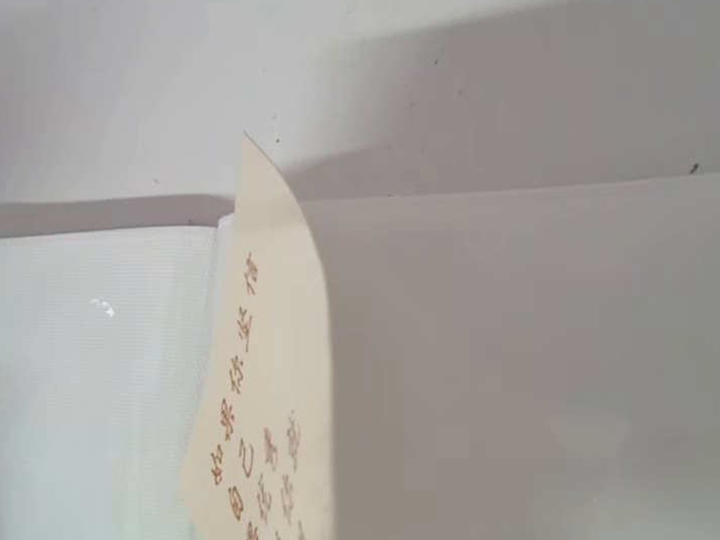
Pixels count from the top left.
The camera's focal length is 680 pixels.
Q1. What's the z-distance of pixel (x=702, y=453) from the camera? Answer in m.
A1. 0.161 m.

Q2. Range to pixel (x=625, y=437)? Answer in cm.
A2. 16.7 cm.

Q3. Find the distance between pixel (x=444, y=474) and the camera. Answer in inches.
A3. 7.0 in.

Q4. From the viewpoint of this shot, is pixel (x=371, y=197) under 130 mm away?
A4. No.

